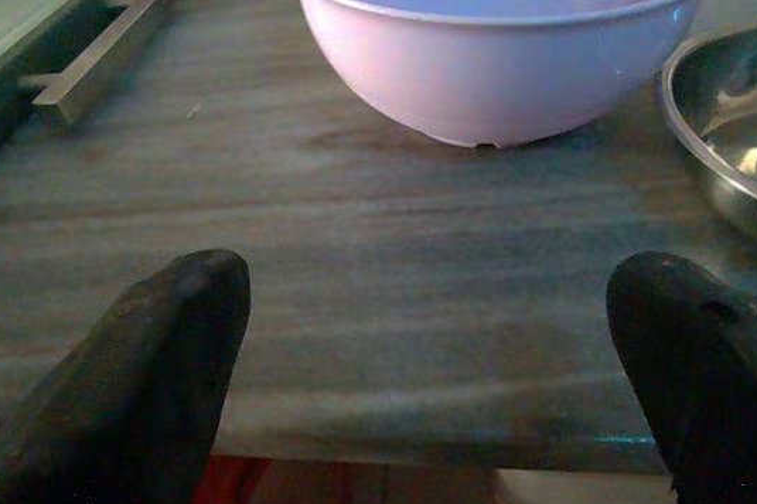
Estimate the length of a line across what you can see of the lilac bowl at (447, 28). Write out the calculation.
Real size ≈ 11.2 cm
Endpoints: (310, 28), (688, 28)
Size in the image = 688 − 310 = 378 px
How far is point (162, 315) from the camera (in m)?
0.071
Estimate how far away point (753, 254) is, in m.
0.172
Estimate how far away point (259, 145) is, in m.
0.220
